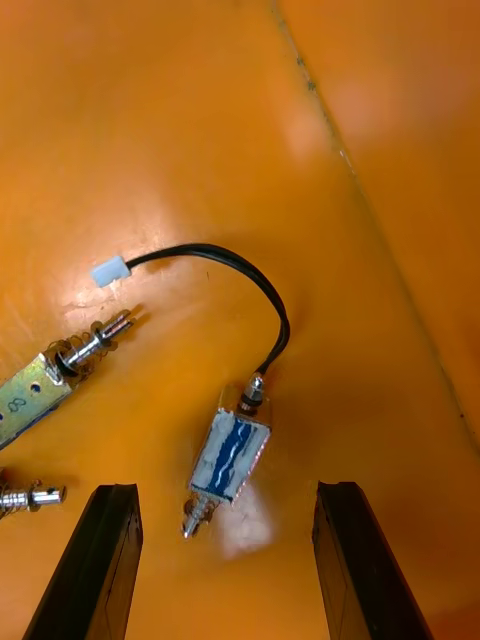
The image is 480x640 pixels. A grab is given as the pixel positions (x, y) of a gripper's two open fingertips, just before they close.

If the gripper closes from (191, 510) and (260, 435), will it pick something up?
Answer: No

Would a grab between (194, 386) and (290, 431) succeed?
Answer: Yes

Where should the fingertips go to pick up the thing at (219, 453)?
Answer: [[175, 399], [293, 449]]

